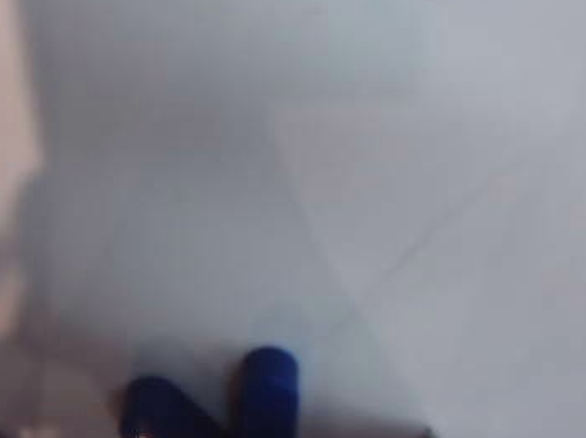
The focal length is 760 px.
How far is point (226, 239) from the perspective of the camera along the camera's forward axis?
8.7 centimetres

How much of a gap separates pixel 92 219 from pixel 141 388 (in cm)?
2.4

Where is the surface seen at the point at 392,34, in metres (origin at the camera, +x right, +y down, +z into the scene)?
(0.010, -0.018, 0.074)

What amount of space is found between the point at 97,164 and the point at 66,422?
3.8 centimetres

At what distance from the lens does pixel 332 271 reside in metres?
0.09

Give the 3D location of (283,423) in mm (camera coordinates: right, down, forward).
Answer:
(-1, 25, 94)

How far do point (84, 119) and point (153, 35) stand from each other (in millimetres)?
12

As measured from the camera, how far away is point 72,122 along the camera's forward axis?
7.8 cm

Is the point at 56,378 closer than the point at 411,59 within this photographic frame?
No

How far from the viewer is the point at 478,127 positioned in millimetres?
80

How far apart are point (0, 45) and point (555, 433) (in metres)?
0.08

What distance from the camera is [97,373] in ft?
0.32

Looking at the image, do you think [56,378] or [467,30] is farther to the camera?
[56,378]

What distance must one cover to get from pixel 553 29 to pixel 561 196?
2.0cm

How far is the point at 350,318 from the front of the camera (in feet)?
0.30

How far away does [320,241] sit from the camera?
87 mm

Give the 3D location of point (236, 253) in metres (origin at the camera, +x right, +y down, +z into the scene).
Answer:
(-0.006, 0.004, 0.088)

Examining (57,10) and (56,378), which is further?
(56,378)

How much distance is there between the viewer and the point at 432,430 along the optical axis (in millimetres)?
103

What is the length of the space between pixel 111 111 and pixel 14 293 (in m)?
0.03

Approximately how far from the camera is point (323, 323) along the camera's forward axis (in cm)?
9.3
